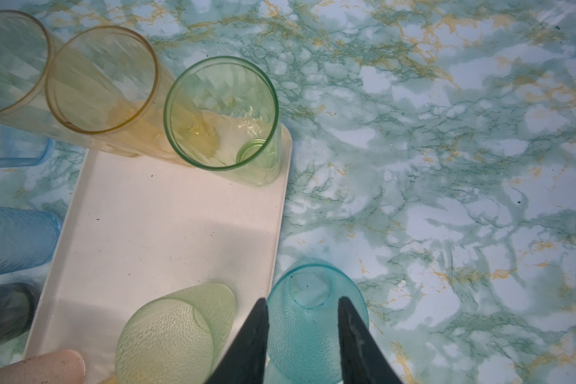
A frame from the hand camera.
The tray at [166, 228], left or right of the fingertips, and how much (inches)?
That's 6.7 inches left.
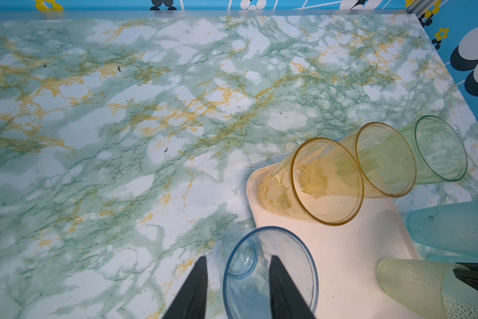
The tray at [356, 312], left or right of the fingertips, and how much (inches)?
That's 7.7 inches right.
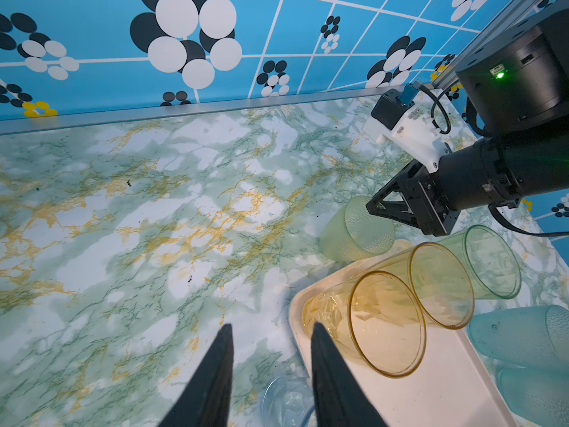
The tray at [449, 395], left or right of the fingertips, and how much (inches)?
That's 10.7 inches right.
